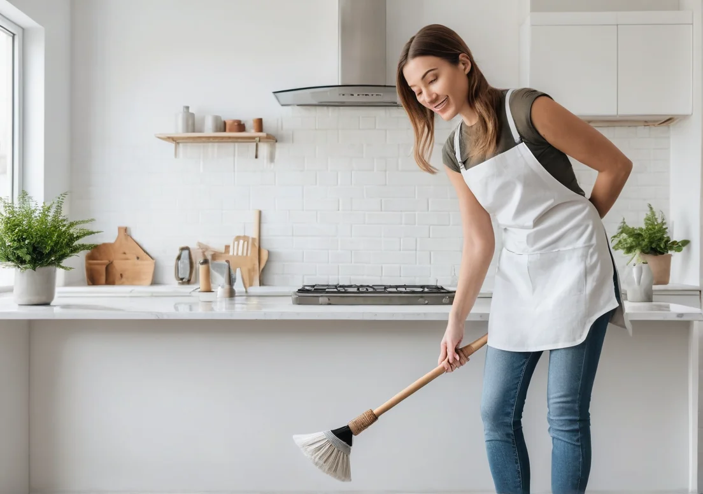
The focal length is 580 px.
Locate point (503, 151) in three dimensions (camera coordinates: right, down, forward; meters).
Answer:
(0.40, -0.25, 1.53)

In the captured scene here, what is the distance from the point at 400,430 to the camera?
7.32ft

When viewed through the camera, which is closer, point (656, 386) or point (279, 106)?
point (656, 386)

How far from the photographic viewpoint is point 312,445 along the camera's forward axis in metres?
1.67

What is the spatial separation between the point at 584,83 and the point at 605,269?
1.98m

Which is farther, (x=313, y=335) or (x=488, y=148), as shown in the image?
(x=313, y=335)

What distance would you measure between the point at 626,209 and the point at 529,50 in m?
1.15

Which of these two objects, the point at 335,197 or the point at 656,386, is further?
the point at 335,197

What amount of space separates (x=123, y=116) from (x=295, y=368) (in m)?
2.17

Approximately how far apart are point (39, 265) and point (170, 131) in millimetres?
1502

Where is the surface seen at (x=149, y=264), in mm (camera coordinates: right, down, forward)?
(-1221, 106, 3502)

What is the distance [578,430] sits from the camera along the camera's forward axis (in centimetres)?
151

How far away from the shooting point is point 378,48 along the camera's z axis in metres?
3.36

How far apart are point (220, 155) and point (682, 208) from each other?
2.74m

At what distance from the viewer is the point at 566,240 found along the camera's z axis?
153 cm

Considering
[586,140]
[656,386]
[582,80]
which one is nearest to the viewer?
[586,140]

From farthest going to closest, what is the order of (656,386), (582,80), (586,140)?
(582,80)
(656,386)
(586,140)

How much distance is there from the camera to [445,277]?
11.5 feet

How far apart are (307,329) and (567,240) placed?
1.05 metres

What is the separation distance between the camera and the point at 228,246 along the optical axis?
3529 millimetres

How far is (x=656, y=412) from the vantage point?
2164 millimetres

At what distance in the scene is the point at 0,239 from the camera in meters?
2.20

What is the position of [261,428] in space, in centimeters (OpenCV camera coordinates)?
(-35, 70, 223)
